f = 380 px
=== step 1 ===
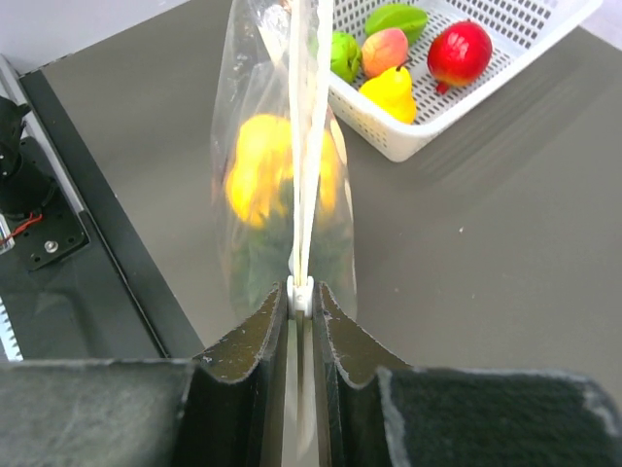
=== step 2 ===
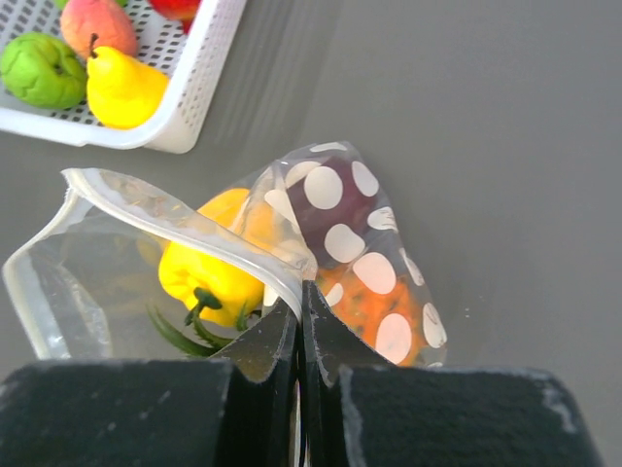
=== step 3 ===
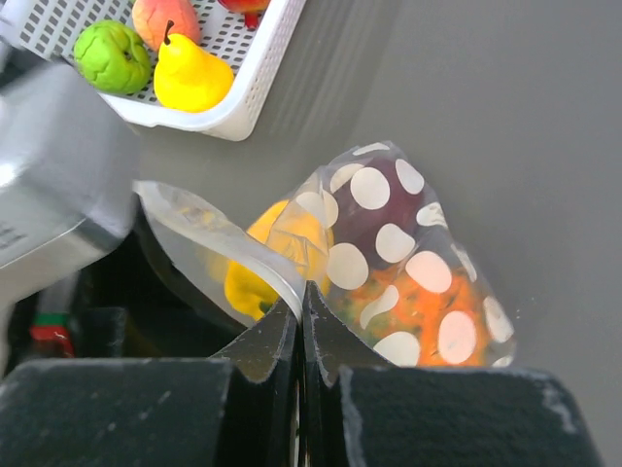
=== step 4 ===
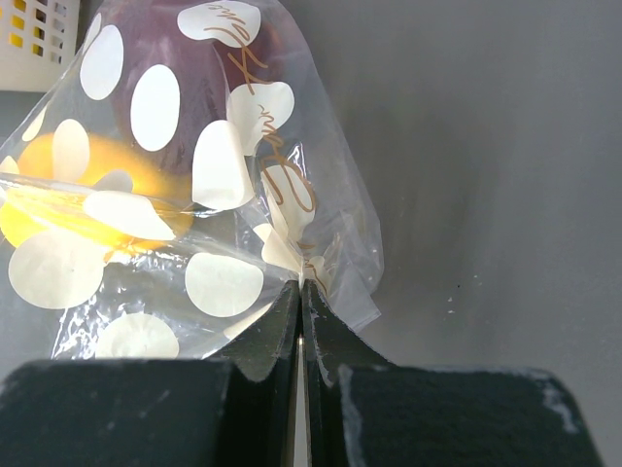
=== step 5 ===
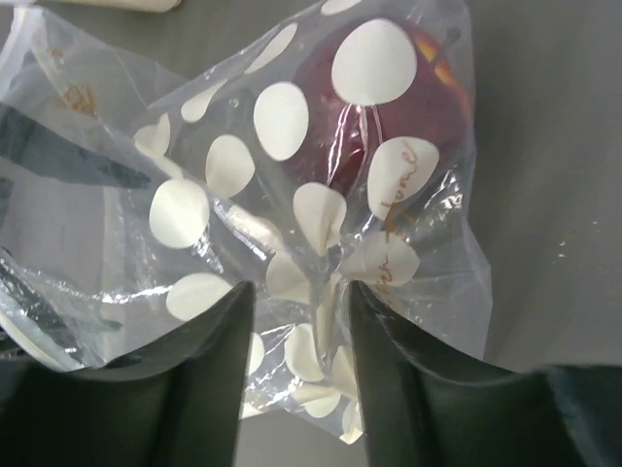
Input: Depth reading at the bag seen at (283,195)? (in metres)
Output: 0.160 m
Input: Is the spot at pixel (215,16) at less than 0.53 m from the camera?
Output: yes
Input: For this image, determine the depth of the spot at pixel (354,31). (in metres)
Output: 0.136 m
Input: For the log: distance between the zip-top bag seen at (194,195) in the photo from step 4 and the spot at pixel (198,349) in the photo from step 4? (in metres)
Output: 0.057 m
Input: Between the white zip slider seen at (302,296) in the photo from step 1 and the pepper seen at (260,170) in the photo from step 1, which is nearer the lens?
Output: the white zip slider
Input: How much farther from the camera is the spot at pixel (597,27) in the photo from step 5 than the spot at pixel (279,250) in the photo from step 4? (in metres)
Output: 0.023 m
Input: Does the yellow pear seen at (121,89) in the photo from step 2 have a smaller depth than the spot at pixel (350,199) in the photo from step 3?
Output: no
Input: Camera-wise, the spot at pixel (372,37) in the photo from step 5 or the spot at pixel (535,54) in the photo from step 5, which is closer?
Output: the spot at pixel (372,37) in the photo from step 5
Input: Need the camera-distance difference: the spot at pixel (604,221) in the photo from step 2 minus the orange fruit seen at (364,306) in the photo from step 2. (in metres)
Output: 0.052 m
